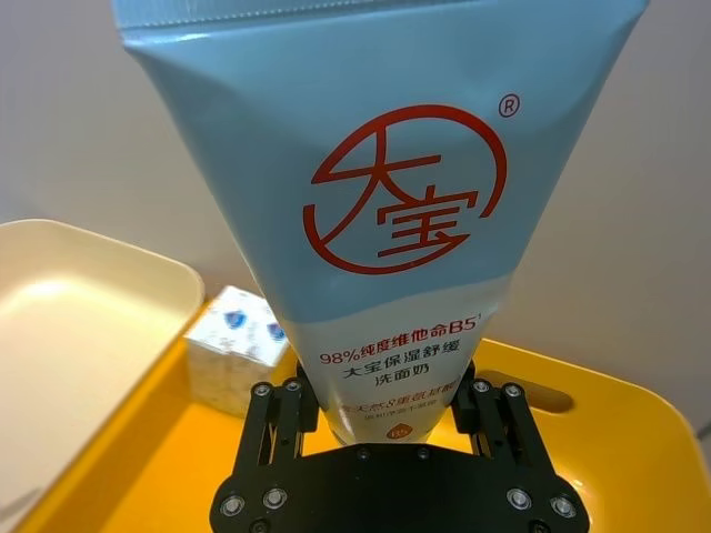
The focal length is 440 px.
Input: Give me the direct distance from the tube at pixel column 406, row 221 to the spot at pixel column 341, row 398. In inches, please. Round it.
Output: Looks like 3 inches.
Input: What is the depth separation between the spot at pixel column 341, row 398 and the spot at pixel column 668, row 178, the farther of the two, in inches? Round it.
Output: Looks like 4 inches.
Input: distance from camera to the spot at pixel column 314, row 288, in inches? Round it.
Output: The depth is 3 inches.
Input: Estimate depth: the spot at pixel column 436, row 307. In inches, please. Round it.
Output: It's 4 inches away.
Input: Estimate how far from the lens the spot at pixel column 473, row 247 is. In inches, please. Round it.
Output: That's 4 inches.
